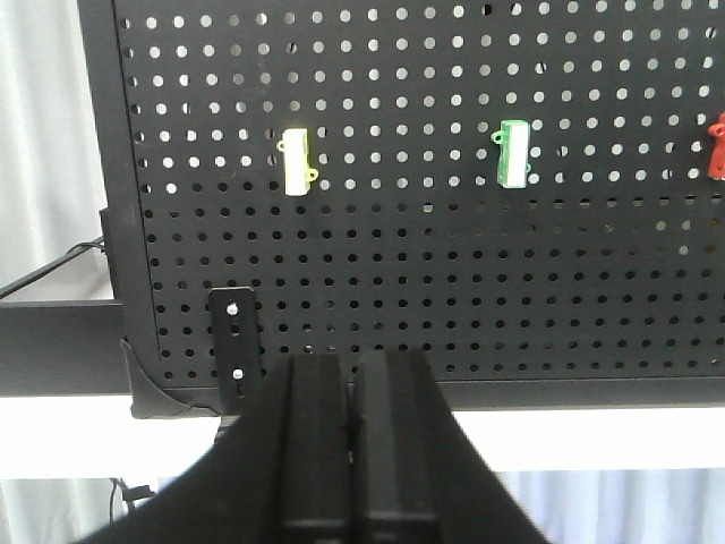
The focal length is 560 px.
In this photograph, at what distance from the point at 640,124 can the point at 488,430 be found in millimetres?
215

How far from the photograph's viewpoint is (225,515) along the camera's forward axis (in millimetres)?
64

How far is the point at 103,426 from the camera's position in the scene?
392 millimetres

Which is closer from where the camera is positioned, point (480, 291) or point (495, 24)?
point (495, 24)

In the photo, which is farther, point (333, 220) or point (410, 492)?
point (333, 220)

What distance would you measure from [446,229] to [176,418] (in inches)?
8.93

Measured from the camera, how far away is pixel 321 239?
1.165 ft

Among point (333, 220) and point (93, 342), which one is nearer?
point (333, 220)

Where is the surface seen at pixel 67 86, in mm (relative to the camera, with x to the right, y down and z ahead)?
(-553, -317, 1099)

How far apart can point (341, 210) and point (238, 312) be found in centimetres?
9.6

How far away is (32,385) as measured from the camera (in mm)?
421

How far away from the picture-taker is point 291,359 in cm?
10.7

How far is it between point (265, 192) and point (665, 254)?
254 mm

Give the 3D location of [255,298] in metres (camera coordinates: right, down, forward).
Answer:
(-0.062, 0.033, 0.367)

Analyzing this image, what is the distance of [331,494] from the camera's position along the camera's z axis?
2.87 inches

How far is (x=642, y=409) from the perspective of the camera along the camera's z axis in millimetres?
384

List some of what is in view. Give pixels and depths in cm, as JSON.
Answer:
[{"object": "bracket", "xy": [233, 353], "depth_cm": 37.3}]

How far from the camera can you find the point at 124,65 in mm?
331
